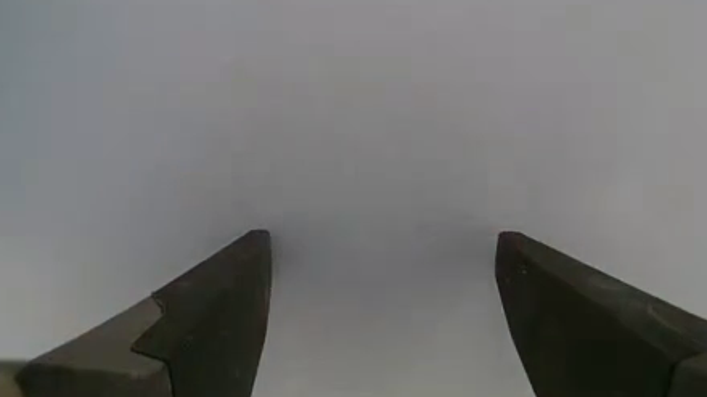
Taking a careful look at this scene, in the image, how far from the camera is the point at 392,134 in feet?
0.367

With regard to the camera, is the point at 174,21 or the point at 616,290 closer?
the point at 616,290

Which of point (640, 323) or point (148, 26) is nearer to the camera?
point (640, 323)

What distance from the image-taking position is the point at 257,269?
92mm

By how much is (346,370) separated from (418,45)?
0.072 metres

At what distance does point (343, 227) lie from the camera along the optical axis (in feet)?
0.371

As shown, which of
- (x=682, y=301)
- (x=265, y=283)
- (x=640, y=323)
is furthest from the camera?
(x=682, y=301)

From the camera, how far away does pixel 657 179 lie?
11.7cm

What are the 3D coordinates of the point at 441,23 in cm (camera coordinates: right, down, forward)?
(1.9, -3.7, 11.0)

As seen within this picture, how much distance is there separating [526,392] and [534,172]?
5.0 centimetres

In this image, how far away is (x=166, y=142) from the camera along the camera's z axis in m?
0.108

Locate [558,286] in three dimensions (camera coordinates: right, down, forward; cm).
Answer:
(3.2, 1.4, 8.3)

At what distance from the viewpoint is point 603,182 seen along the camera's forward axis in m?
0.116

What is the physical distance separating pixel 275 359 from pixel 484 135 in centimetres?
6.7

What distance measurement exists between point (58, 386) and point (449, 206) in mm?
87

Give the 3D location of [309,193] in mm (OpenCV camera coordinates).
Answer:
(-10, -1, 112)

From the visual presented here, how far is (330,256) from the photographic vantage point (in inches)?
4.47

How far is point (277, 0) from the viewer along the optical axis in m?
0.107

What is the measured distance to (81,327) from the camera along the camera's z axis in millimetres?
111

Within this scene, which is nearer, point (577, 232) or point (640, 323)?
point (640, 323)

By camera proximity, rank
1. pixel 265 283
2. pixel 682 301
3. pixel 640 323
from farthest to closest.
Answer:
pixel 682 301 → pixel 265 283 → pixel 640 323

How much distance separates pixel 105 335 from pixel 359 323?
6.1 cm

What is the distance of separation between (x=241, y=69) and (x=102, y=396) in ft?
0.249
